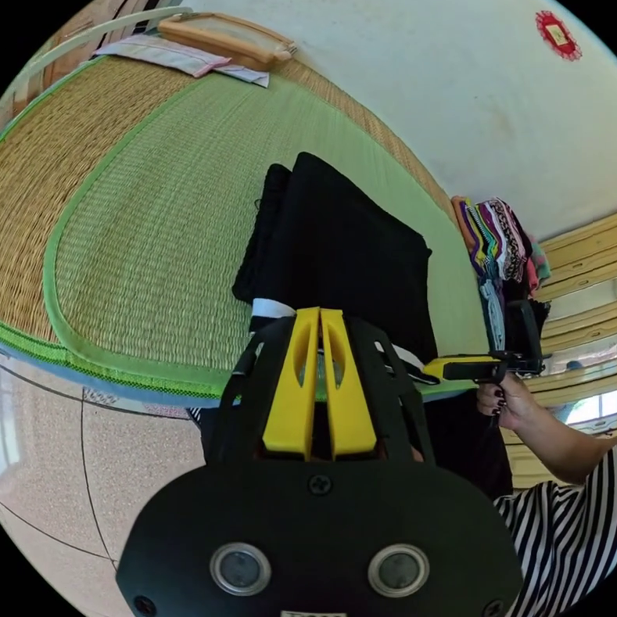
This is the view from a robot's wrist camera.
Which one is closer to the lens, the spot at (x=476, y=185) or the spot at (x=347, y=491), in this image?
The spot at (x=347, y=491)
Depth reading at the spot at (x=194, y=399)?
Around 199 mm
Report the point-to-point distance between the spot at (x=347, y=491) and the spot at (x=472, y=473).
Around 659 mm
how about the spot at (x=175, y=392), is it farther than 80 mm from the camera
Yes
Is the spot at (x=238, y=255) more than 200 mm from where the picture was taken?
Yes
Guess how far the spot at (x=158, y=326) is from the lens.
Around 192 mm
